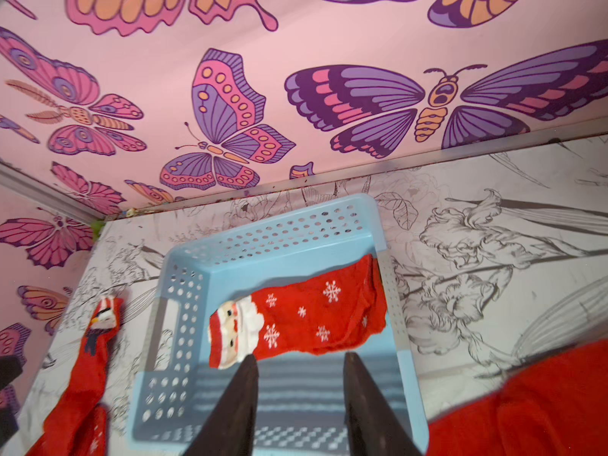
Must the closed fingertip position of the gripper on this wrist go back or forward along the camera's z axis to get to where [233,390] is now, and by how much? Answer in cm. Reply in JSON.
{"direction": "back", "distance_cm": 2.0}

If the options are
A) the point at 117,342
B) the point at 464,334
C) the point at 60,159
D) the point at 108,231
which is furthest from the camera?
the point at 108,231

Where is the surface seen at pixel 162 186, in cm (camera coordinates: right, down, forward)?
(-29.7, -8.2, 53.2)

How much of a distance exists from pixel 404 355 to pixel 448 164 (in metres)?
0.247

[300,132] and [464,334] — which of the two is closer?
[464,334]

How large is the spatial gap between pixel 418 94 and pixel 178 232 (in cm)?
45.9

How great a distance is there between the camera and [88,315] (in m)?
0.503

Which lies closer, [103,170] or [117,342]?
[117,342]

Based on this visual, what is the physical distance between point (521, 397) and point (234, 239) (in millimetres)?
324

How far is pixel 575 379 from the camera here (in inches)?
8.45

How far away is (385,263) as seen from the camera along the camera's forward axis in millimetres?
236

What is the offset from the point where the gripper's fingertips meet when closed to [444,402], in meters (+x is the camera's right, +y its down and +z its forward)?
(0.132, 0.104, 0.149)

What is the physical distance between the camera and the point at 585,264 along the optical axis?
9.74 inches

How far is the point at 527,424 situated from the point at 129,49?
0.526m

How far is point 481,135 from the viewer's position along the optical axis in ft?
1.142

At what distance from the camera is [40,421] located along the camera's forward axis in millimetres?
437

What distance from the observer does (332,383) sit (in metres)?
0.283

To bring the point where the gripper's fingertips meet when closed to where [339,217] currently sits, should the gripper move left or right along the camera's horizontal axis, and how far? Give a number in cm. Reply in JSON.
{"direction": "right", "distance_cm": 4.3}

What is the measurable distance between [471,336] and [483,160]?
0.200m

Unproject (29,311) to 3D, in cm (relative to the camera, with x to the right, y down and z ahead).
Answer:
(-59.9, 16.9, 55.2)

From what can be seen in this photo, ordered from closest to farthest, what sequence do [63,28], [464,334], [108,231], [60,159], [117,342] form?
[464,334]
[63,28]
[117,342]
[60,159]
[108,231]

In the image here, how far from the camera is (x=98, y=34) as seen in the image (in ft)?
0.931

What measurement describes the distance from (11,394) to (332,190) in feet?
2.450

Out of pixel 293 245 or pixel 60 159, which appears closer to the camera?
pixel 293 245

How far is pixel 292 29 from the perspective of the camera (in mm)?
262

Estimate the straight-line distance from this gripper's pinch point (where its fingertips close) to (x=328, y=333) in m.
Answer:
0.209

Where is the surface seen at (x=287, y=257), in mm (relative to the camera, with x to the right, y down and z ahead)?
(-25, 40, 374)
